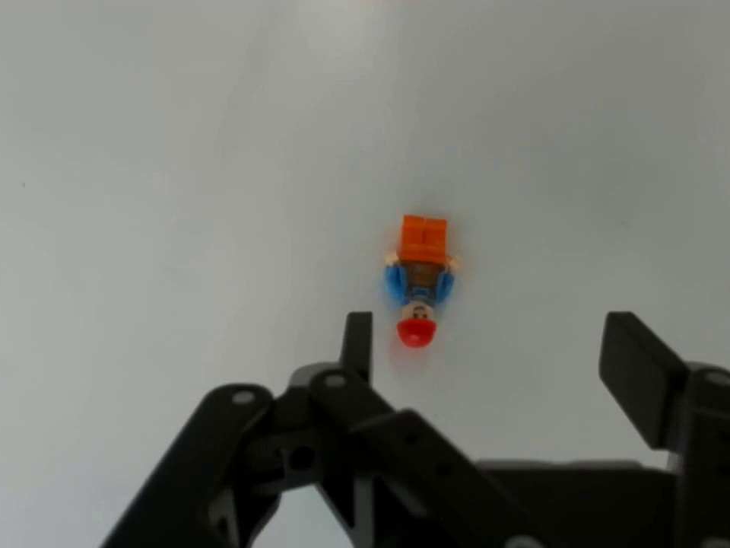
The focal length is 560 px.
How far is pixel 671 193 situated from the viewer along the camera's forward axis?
8.46 inches

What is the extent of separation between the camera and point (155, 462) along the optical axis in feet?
0.523

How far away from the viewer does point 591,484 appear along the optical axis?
0.090 meters

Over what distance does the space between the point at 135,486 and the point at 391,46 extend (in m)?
0.172

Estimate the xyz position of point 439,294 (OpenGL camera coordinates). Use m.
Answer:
(0.024, -0.007, -0.176)

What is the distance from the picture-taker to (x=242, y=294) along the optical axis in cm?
17.7

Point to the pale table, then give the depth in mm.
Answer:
[125, 189], 180 mm

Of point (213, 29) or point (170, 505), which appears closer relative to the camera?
point (170, 505)

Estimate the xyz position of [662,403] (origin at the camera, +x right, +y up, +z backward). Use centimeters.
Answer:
(7.0, -3.0, -12.8)

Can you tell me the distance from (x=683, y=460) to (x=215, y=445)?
0.255ft

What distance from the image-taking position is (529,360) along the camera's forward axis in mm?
186

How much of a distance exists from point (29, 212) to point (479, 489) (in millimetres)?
159

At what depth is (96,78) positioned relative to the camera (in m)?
0.190

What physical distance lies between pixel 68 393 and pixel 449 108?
0.517ft

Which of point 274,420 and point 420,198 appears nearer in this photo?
point 274,420

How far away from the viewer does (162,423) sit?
0.533ft

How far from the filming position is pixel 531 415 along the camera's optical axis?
0.181 m
